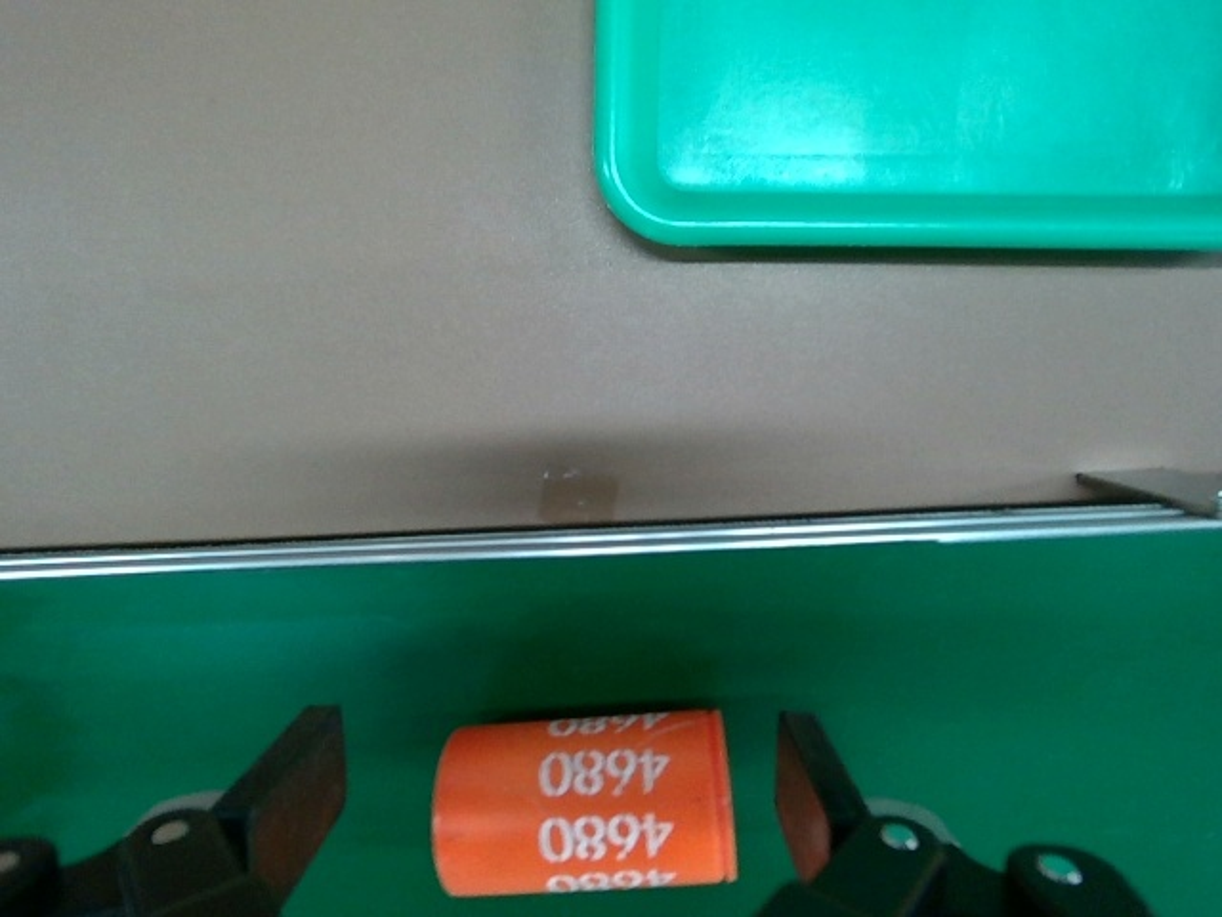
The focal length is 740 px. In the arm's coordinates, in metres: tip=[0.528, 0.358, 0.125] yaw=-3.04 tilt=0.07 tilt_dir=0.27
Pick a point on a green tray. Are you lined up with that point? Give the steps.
Green tray: at (770, 123)
Where the gripper would land: (591, 631)
Error right in the picture ≈ 0.061 m
Error up in the picture ≈ 0.166 m
Picture right, in the arm's axes = (cos(yaw), sin(yaw)) = (cos(-3.04), sin(-3.04)) = (-0.995, -0.101)
Picture up, in the arm's axes = (-sin(yaw), cos(yaw)) = (0.101, -0.995)
Move = error right * picture right + error up * picture up = 0.061 * (-0.995, -0.101) + 0.166 * (0.101, -0.995) = (-0.044, -0.171) m
Target = tip + move = (0.528, 0.358) + (-0.044, -0.171) = (0.484, 0.187) m
Length of the move = sqrt((-0.044)^2 + (-0.171)^2) = 0.177 m
Lined up (within 0.02 m)? 0.177 >= 0.02, so no
